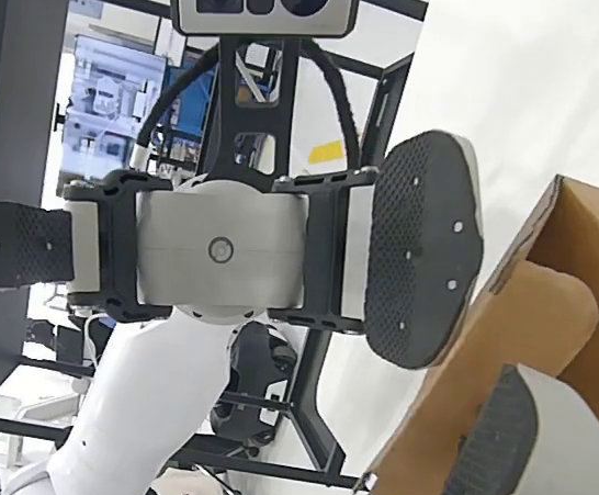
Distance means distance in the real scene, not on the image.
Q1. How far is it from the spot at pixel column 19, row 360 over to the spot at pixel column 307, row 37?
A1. I get 1004 millimeters.

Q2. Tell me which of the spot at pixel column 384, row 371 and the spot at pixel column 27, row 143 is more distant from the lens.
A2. I think the spot at pixel column 27, row 143.

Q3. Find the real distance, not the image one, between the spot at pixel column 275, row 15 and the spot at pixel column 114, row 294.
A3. They're about 113 millimeters apart.

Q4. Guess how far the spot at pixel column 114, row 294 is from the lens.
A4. 170 millimeters.

